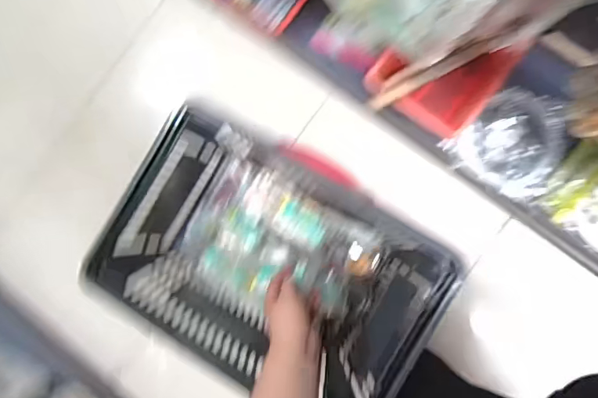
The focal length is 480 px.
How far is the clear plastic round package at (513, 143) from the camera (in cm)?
118.5
